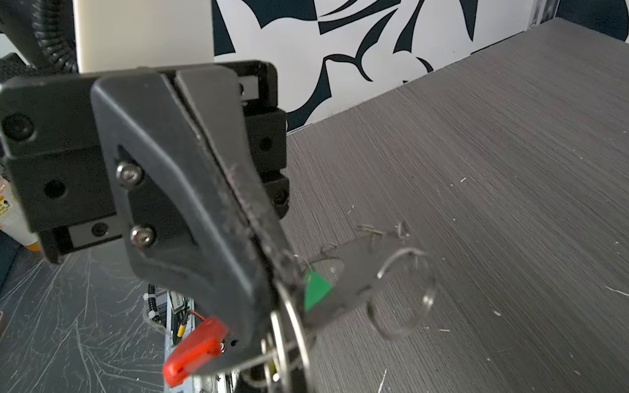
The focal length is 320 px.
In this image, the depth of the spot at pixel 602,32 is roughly 0.617m.
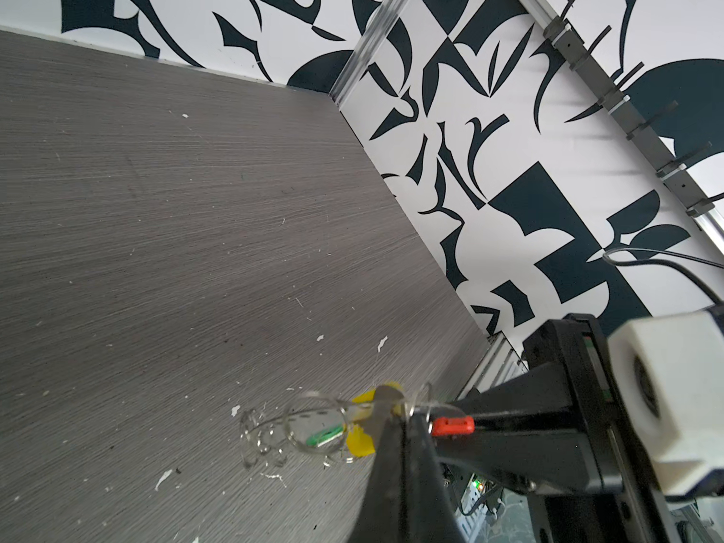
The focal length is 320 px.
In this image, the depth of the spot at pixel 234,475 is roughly 0.349m.
